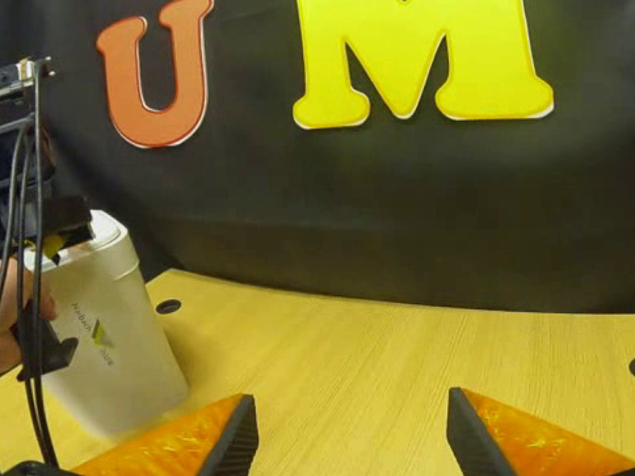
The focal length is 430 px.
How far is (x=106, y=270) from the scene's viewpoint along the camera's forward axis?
44.5 cm

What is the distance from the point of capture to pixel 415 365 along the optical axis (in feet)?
1.88

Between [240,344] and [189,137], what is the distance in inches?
16.13

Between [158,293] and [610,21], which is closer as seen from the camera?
[610,21]

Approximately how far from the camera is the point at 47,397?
1.865 feet

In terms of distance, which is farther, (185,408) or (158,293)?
(158,293)

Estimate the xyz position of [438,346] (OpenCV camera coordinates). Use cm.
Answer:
(18.1, 19.0, 60.1)

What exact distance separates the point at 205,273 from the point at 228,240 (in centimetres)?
16.0

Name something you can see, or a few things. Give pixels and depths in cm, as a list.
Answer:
- bare wooden table (457, 369): 54.8 cm
- bin (116, 342): 46.1 cm

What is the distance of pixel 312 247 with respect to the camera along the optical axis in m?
0.71

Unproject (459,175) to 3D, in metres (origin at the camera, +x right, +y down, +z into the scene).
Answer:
(0.190, -0.094, 0.532)

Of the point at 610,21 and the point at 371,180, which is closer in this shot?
the point at 610,21

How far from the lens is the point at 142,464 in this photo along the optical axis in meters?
0.10

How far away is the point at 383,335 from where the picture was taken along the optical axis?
653 millimetres

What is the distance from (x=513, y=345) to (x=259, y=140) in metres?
0.53

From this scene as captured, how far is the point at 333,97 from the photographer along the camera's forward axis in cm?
55.4

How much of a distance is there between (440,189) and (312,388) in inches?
14.30

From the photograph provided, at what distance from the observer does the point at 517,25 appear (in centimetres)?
39.9
